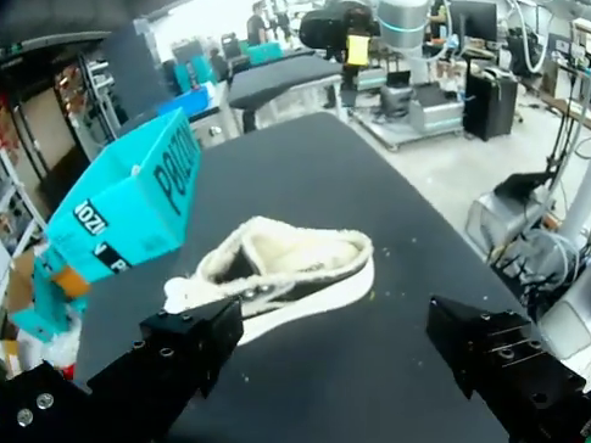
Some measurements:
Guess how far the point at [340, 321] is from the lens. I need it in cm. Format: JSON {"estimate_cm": 26.8}
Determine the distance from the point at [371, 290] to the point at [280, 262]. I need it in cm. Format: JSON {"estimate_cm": 11.0}
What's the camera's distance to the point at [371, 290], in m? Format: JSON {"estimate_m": 0.286}
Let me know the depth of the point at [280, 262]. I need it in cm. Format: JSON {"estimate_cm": 29.7}
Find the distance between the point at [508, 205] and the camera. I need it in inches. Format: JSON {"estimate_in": 30.8}
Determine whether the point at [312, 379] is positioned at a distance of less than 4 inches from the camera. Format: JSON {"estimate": false}
